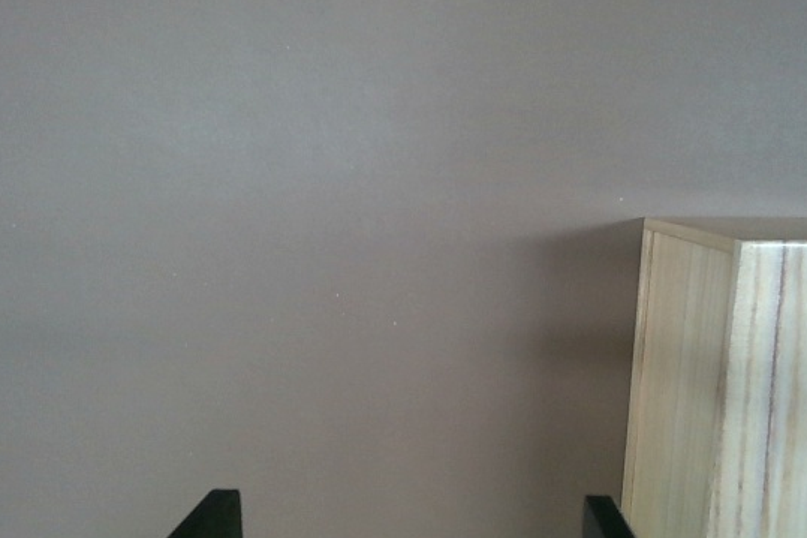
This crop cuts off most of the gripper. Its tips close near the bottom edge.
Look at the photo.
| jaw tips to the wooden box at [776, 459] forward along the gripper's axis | 23 centimetres |
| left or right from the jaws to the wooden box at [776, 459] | Right |
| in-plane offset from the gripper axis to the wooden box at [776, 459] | Right 23 centimetres / down 6 centimetres |
